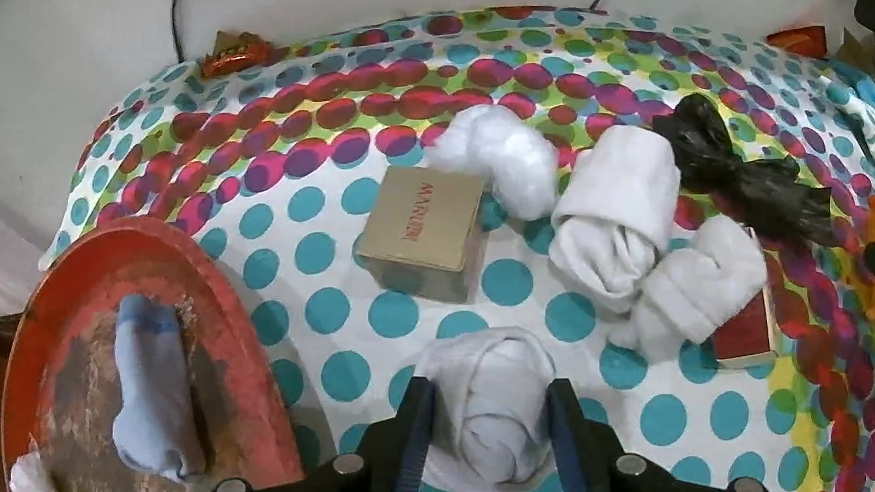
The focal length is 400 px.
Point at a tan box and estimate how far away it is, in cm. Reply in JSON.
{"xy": [421, 238], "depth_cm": 15.3}
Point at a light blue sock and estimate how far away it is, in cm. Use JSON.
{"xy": [161, 420], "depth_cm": 12.8}
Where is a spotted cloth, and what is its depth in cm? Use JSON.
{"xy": [269, 162], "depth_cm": 22.3}
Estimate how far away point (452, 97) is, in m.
0.239
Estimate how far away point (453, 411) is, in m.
0.105
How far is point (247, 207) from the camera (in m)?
0.210
